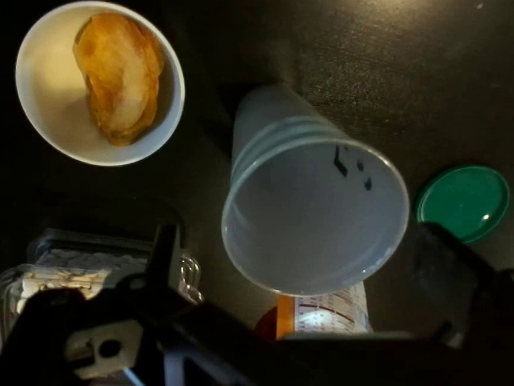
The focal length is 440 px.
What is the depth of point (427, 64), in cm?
36.2
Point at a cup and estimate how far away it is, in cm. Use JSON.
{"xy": [316, 214], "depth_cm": 29.6}
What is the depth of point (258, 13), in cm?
34.1
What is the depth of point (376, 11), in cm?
34.2
